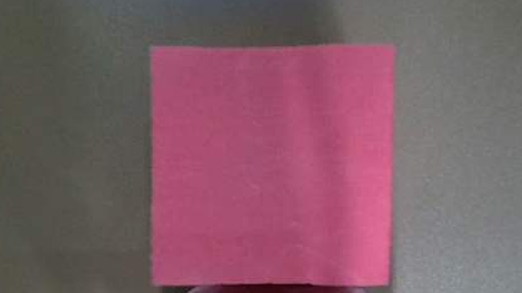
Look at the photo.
How broad is the pink block at pixel (x=273, y=135)? 0.058 meters.
What's the range from the camera to the pink block at pixel (x=273, y=135)? 0.118 meters.
